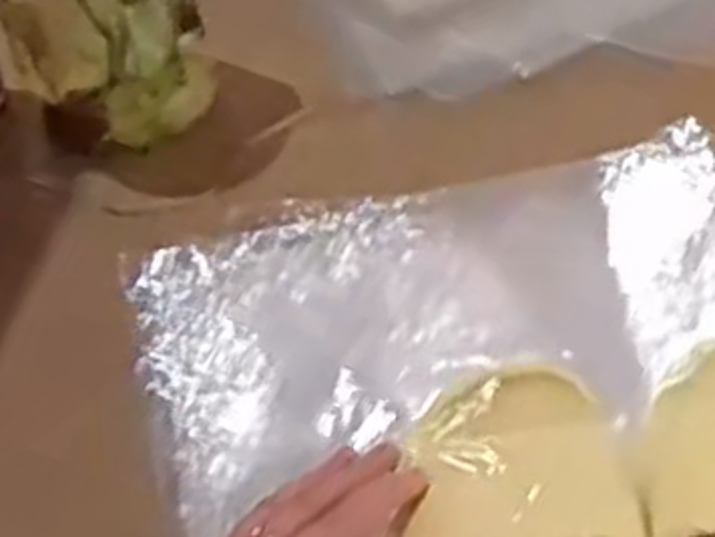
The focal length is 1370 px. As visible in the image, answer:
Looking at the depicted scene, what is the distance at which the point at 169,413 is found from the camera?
637 mm

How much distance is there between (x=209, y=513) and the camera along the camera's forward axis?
0.615 meters

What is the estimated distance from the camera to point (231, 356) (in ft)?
2.120

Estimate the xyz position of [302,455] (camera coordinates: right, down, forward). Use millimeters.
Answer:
(-25, 84, 626)

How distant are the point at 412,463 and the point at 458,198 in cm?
14.8

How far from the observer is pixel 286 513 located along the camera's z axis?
0.577 metres

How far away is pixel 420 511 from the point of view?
571 millimetres

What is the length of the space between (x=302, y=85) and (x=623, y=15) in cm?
20.3

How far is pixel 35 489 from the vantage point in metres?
0.705

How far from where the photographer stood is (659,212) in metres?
0.664

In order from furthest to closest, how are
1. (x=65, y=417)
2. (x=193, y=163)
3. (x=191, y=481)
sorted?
1. (x=193, y=163)
2. (x=65, y=417)
3. (x=191, y=481)

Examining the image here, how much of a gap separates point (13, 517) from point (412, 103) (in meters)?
0.316

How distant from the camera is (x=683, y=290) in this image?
2.139 ft

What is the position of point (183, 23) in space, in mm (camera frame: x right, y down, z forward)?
(-101, -143, 808)

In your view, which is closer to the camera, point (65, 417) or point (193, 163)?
point (65, 417)

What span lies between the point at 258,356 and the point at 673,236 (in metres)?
0.209

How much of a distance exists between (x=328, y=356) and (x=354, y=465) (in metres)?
0.069

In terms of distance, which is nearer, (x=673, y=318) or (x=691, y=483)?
(x=691, y=483)

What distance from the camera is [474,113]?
793mm

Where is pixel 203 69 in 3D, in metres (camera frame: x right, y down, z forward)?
(-0.087, -0.113, 0.788)

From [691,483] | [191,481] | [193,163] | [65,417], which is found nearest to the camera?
[691,483]

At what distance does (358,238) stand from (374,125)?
147mm

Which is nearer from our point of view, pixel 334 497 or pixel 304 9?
pixel 334 497
